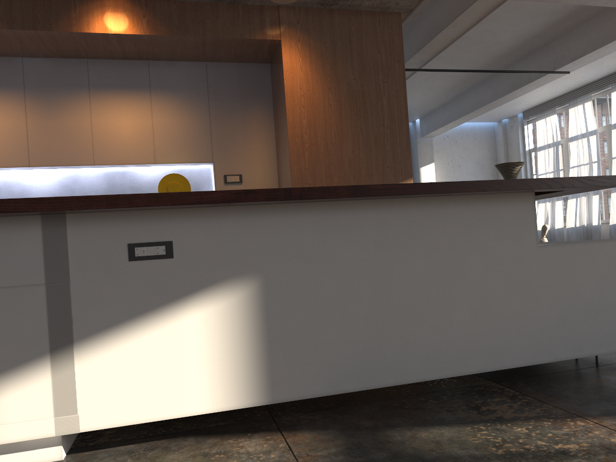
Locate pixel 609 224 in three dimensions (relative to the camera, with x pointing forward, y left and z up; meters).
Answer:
(11.92, -6.23, 0.40)

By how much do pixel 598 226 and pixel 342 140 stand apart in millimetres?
9473

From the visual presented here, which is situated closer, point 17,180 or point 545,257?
point 545,257

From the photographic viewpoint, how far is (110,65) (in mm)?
4505

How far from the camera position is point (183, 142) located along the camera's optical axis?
15.3 ft

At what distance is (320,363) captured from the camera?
2198mm

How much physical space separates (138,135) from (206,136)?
0.57m

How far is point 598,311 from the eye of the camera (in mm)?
2576

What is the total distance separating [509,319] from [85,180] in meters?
3.80

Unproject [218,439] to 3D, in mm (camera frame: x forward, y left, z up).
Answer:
(2085, 440, -770)

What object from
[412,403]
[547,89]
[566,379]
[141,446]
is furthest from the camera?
[547,89]

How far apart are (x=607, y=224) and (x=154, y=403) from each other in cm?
1214

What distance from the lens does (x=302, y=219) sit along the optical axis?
7.20ft

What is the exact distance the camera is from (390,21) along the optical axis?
460cm

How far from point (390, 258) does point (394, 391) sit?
71cm

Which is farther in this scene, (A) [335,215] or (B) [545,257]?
(B) [545,257]

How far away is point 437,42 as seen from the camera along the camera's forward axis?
24.6 feet

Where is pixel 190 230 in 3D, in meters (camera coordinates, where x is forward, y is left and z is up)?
(2.07, 0.54, 0.05)

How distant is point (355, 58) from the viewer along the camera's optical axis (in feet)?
14.8

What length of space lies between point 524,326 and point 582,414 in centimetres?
49

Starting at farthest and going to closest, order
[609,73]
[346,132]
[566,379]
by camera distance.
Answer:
[609,73] > [346,132] > [566,379]

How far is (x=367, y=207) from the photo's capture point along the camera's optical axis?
2271mm

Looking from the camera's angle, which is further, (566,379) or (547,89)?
(547,89)
